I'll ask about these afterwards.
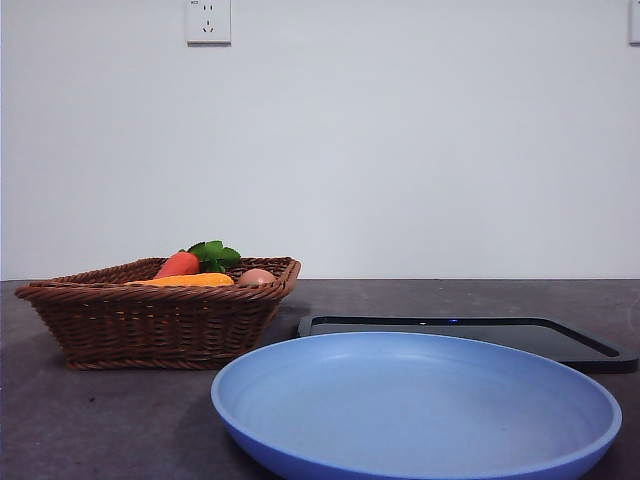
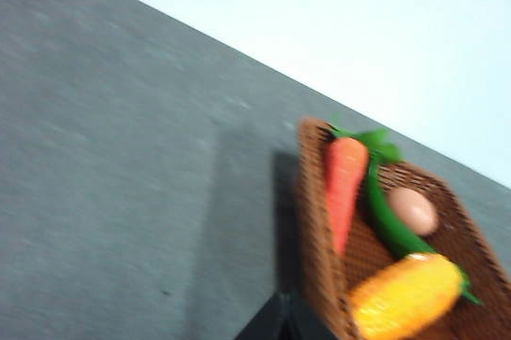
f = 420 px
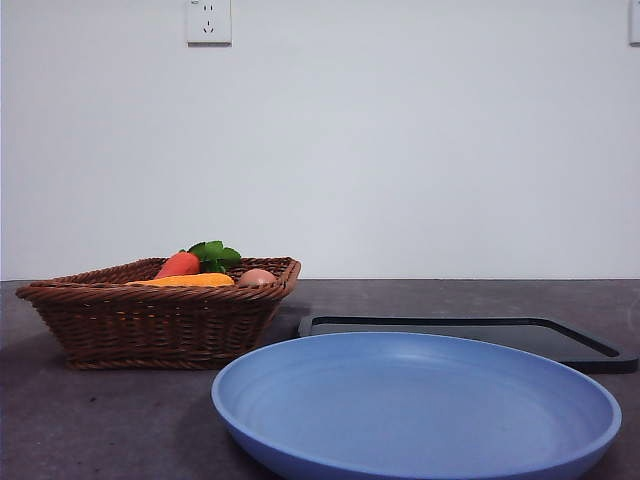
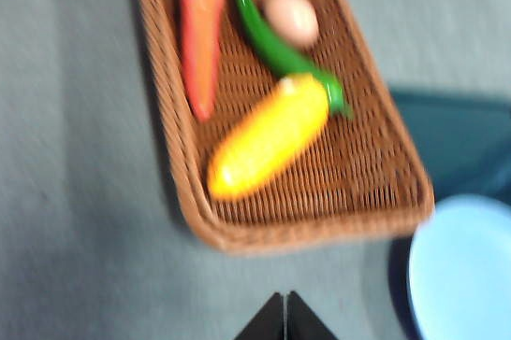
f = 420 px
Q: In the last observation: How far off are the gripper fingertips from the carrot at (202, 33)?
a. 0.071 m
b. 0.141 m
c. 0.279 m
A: c.
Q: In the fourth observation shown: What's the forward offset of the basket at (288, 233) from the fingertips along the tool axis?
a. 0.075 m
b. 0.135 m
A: b.
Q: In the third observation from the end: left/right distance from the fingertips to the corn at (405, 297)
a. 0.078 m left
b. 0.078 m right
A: b.
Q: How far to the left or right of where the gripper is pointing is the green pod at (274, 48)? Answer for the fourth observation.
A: 0.011 m left.
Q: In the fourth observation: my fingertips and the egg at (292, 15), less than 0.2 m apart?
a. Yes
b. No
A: b.
